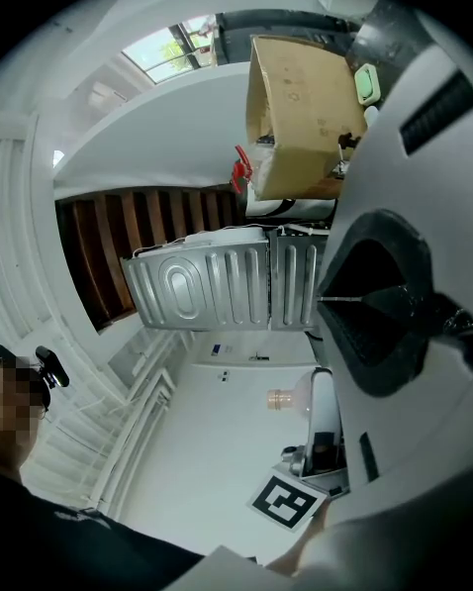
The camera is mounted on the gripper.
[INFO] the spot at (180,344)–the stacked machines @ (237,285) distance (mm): 2474
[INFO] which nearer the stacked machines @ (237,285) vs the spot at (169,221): stacked machines @ (237,285)
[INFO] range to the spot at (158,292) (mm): 788
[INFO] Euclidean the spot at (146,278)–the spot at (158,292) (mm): 102
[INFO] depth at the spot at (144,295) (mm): 810
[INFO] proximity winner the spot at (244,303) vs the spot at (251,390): spot at (244,303)
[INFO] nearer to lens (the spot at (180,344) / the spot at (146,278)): spot at (146,278)
